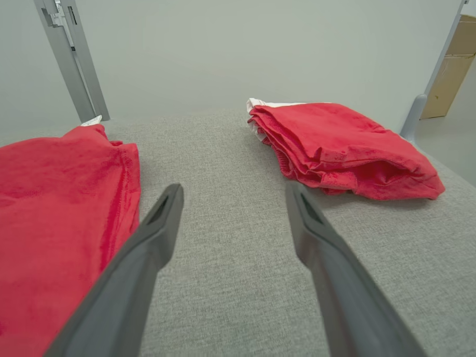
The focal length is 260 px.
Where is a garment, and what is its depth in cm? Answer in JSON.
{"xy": [340, 153], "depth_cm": 20.2}
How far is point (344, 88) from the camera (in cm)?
74.0
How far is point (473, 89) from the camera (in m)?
1.483
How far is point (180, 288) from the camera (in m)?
0.172
